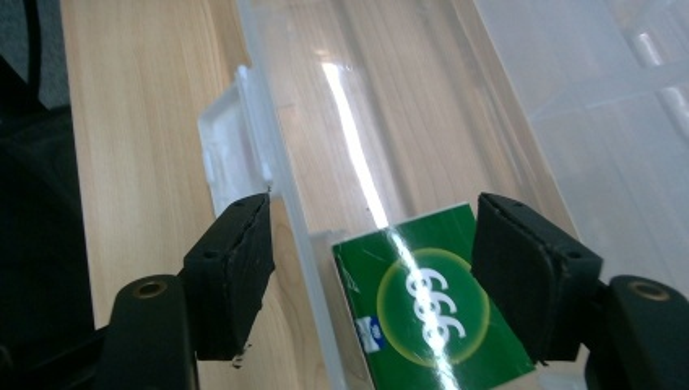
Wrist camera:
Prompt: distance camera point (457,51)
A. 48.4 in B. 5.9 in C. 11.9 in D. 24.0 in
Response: C

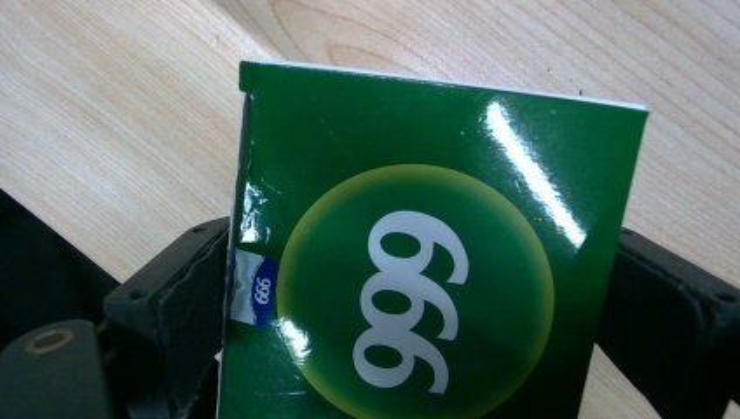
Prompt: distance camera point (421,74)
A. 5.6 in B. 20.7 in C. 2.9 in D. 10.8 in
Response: A

